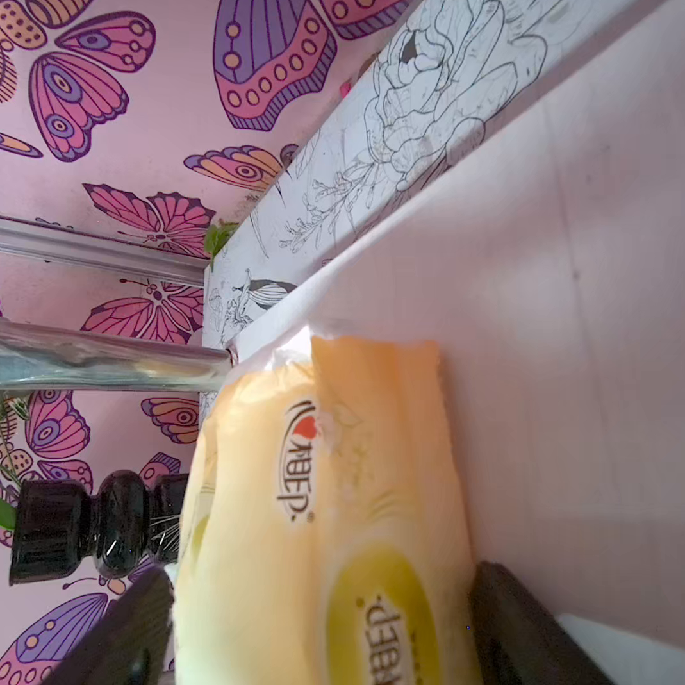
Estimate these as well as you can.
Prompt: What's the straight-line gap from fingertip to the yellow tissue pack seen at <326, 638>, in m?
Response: 0.015 meters

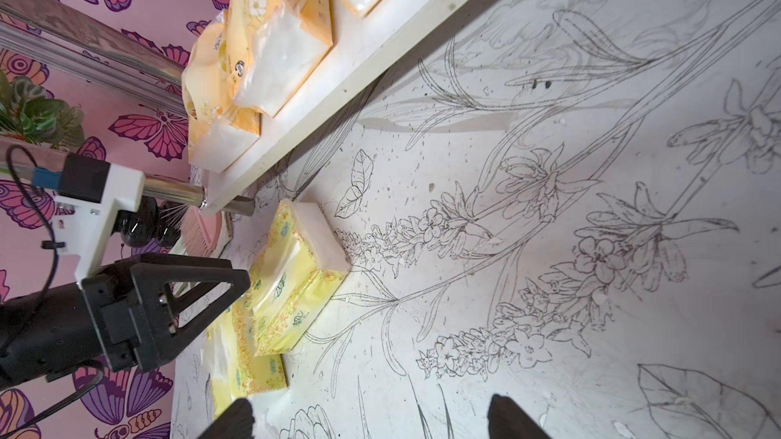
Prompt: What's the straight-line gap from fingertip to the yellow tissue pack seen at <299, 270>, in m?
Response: 0.190 meters

